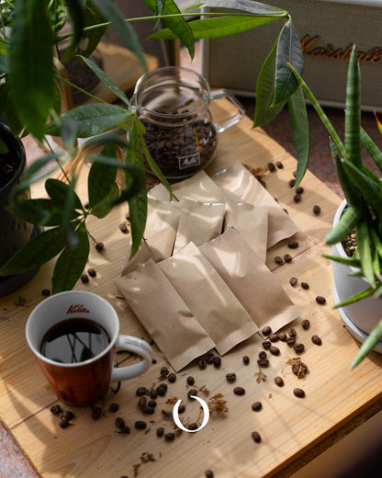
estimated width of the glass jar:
11 cm
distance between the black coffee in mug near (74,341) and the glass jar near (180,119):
29 cm
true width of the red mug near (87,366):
9 cm
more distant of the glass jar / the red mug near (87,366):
the glass jar
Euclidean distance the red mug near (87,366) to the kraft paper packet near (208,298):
18 cm
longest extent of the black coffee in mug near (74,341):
6 cm
